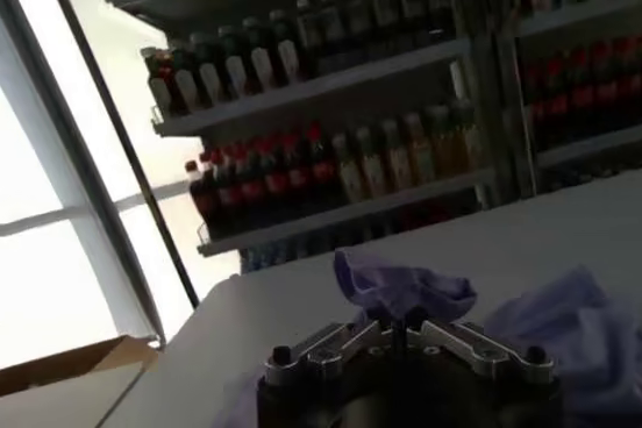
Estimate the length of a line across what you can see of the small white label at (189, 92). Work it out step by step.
Physical size ~ 10.9 cm
Endpoints: (180, 70), (196, 109)
Apparent size = sqrt((196 - 180)**2 + (109 - 70)**2) = 42 px
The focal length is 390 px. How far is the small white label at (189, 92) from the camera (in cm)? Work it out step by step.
Depth = focal length * physical size / apparent size = 390 * 10.9 / 42 = 101.2 cm
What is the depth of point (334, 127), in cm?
136.3
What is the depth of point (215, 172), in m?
1.106
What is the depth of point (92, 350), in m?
1.891
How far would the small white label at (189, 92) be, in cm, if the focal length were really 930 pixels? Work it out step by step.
Depth = focal length * physical size / apparent size = 930 * 10.9 / 42 = 241.4 cm
